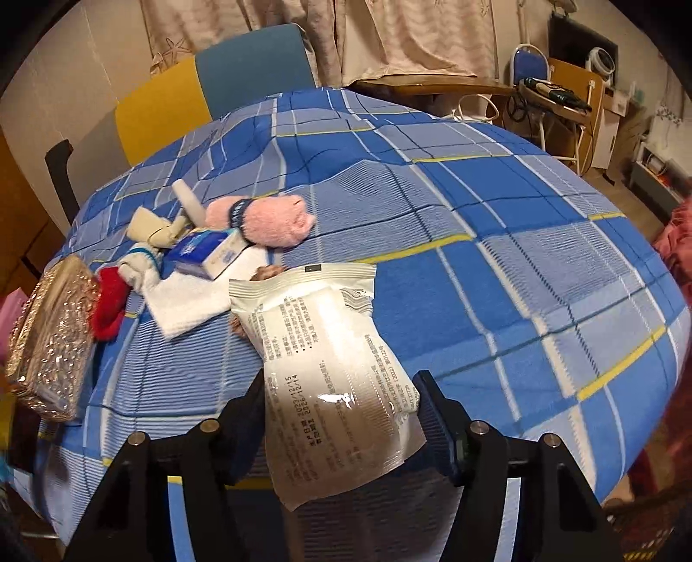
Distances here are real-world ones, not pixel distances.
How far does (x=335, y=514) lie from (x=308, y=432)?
0.065 m

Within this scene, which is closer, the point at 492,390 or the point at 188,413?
the point at 492,390

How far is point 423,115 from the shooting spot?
467mm

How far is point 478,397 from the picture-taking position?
130mm

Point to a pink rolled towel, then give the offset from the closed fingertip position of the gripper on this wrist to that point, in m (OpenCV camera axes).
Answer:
(271, 220), offset (-0.064, -0.108, 0.089)

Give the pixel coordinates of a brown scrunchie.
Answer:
(265, 273)

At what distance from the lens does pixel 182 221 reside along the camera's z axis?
0.276m

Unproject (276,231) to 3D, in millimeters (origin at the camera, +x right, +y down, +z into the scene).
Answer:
(-59, -61, 220)

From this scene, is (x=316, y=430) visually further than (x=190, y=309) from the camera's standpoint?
No

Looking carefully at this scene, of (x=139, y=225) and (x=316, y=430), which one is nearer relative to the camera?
(x=316, y=430)

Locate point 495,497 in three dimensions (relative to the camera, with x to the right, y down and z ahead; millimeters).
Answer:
(37, 48, 44)

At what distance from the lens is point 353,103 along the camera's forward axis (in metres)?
0.522

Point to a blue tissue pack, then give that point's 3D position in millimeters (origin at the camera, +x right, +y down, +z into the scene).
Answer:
(203, 252), at (-129, -45, 217)

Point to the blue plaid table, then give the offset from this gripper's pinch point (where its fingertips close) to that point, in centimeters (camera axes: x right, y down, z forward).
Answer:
(475, 216), offset (12.3, -11.7, 9.1)

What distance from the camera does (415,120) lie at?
16.04 inches

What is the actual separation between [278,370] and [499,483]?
89mm

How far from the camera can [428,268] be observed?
19.4 centimetres

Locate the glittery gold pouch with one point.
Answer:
(52,333)

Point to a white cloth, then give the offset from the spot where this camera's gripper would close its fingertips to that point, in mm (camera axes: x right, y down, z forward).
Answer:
(186, 302), offset (-142, -36, 78)

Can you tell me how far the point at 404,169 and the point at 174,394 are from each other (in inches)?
12.97

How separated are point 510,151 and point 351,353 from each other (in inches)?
15.89

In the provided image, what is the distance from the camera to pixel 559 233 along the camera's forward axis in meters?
0.192

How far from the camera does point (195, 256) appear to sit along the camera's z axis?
216mm
